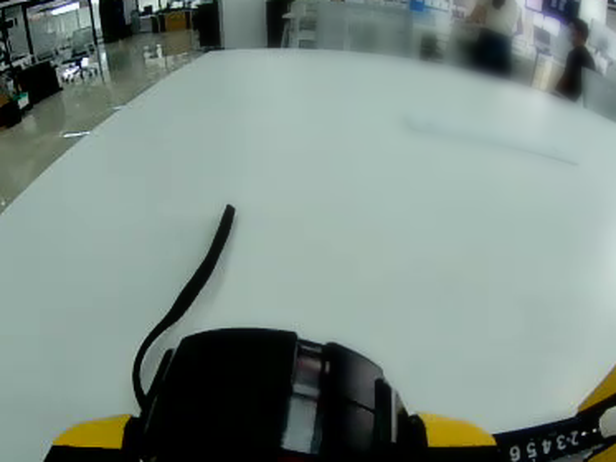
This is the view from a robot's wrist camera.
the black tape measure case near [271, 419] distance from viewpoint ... 0.07 meters.
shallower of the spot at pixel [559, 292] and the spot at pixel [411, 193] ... The spot at pixel [559, 292].
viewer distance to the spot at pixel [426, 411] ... 0.15 meters.
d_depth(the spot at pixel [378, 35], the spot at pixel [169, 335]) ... 1.24 meters.
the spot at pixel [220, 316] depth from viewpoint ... 0.19 meters.
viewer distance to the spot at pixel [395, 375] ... 0.17 meters.
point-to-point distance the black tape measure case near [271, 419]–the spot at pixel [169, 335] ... 0.13 meters.
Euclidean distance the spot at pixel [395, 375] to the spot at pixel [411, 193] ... 0.18 meters.
